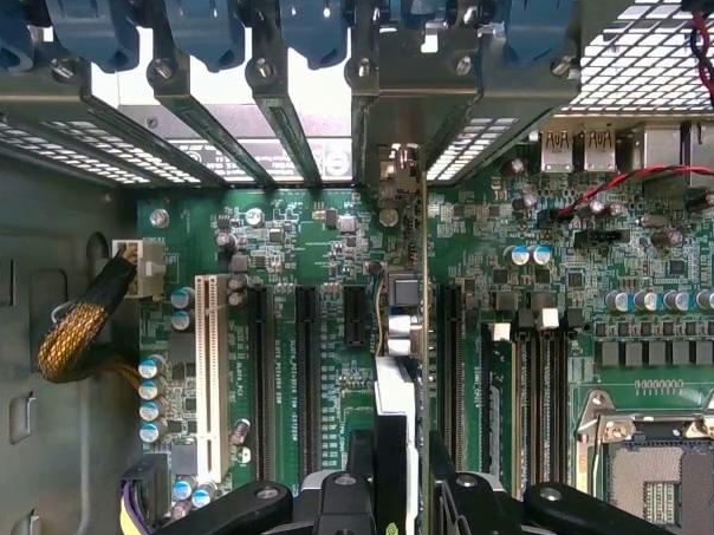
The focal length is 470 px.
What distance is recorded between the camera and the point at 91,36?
0.08 metres

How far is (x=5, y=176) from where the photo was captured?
13.8 cm

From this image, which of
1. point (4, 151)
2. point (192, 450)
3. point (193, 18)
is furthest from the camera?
point (192, 450)

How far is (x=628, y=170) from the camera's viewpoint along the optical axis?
0.19 metres

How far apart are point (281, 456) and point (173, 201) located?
12.2 centimetres

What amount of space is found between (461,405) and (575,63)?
150mm

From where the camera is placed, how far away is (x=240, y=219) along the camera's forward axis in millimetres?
205

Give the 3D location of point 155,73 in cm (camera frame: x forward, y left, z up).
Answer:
(9.5, 4.1, 4.0)

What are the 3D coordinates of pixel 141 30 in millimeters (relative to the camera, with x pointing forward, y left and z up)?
(92, 43, 47)

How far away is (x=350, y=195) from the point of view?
20.5 centimetres

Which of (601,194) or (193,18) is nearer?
(193,18)

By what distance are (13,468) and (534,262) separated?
0.657 ft

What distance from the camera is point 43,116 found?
0.338 feet

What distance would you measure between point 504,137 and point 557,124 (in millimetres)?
67

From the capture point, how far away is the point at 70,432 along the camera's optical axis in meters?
0.17

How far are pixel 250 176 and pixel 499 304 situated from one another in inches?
4.65

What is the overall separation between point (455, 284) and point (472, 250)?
0.02 m

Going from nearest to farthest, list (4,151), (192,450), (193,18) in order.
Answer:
(193,18)
(4,151)
(192,450)

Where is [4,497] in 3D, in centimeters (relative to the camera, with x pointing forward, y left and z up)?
(13.6, 10.4, -6.8)

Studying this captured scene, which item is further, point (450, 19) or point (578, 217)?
point (578, 217)

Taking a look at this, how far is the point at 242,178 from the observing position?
7.56 inches

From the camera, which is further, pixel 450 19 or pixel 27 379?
pixel 27 379

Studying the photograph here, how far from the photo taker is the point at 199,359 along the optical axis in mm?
192
